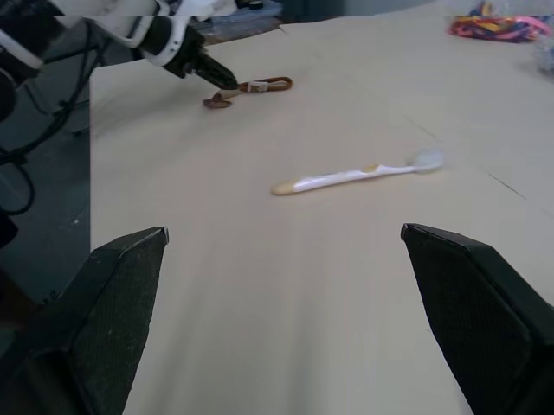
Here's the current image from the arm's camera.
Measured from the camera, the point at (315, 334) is 23 centimetres away.
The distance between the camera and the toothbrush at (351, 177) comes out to 34 centimetres.
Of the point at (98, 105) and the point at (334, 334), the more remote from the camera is the point at (98, 105).
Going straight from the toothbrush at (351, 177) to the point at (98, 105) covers 41 centimetres.
